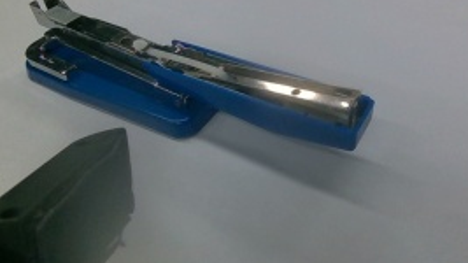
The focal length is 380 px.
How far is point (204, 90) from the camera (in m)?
0.182
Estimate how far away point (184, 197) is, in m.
0.172
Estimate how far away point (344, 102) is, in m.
0.152
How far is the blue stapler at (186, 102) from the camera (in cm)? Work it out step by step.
Physical size: about 4.9 cm
Endpoints: (176, 138), (204, 47)
Size in pixels = sqrt((204 - 176)^2 + (138 - 47)^2) = 95 px
Distance = focal length * physical size / size in pixels = 380 * 4.9 / 95 = 19.6 cm
